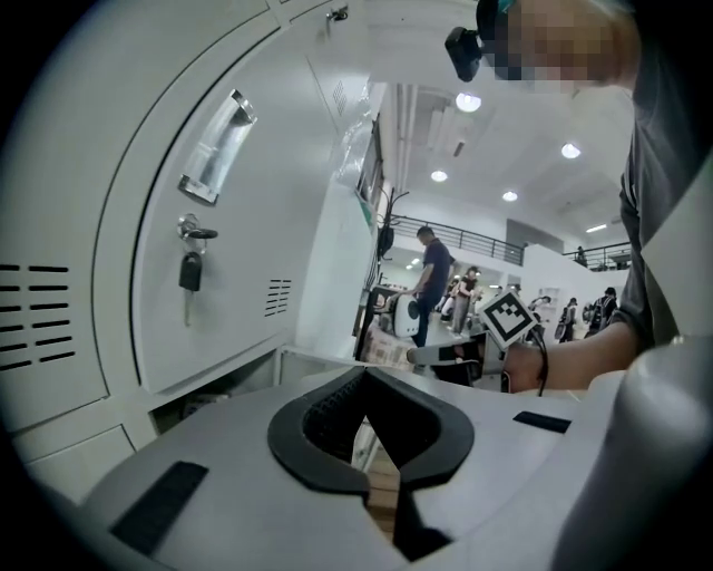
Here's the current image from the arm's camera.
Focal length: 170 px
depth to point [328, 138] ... 277 mm
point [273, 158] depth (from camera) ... 166 mm
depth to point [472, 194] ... 4773 mm
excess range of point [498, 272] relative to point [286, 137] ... 4807 mm
